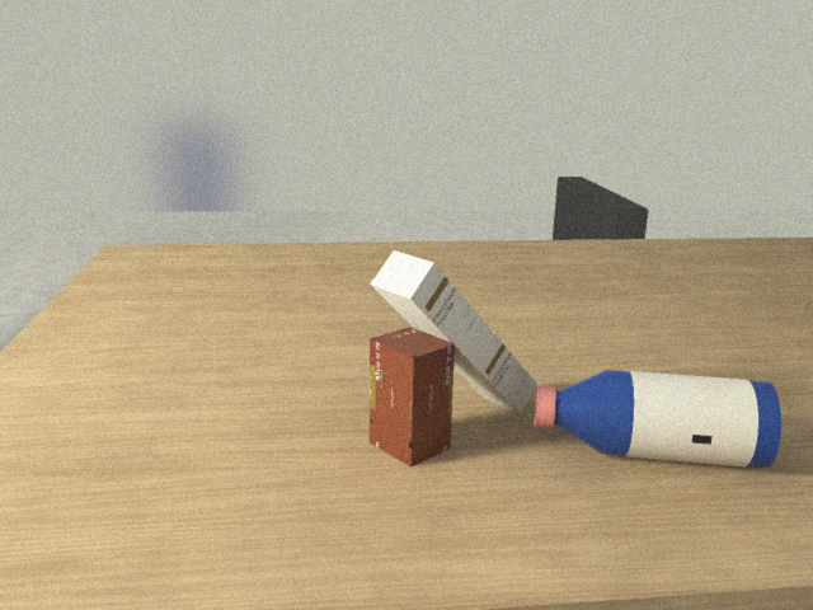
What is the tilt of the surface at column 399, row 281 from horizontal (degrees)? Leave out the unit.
45
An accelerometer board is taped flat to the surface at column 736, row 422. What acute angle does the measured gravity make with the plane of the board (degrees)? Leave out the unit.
25
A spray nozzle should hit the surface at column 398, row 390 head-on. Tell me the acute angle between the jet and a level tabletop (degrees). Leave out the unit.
0
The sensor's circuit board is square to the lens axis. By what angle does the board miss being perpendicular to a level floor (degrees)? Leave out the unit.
19
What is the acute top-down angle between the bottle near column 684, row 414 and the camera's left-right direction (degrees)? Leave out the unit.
8
